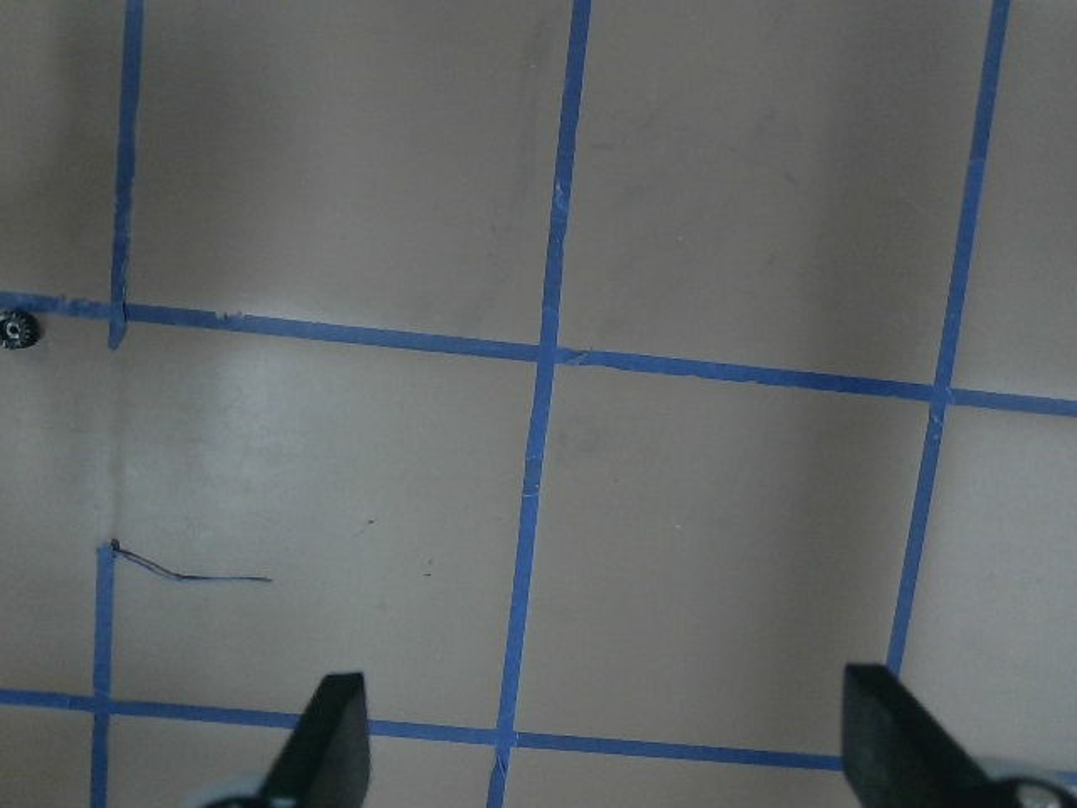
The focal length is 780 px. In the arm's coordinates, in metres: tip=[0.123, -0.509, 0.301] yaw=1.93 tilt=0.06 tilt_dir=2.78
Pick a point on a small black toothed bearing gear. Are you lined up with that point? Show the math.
Small black toothed bearing gear: at (21, 329)
Going straight down, the gripper lands at: (544, 466)
Gap right in the picture ≈ -0.294 m
Gap up in the picture ≈ 0.089 m
Picture right, in the arm's axes = (cos(yaw), sin(yaw)) = (cos(1.93), sin(1.93)) = (-0.352, 0.936)
Picture up, in the arm's axes = (-sin(yaw), cos(yaw)) = (-0.936, -0.352)
Move = gap right · picture right + gap up · picture up = -0.294 · (-0.352, 0.936) + 0.089 · (-0.936, -0.352) = (0.020, -0.307) m
New position = tip + move = (0.123, -0.509) + (0.020, -0.307) = (0.143, -0.816) m
Distance to move = √(0.020² + (-0.307)²) = 0.308 m
Lined up (within 0.02 m)? 0.308 ≥ 0.02, so no
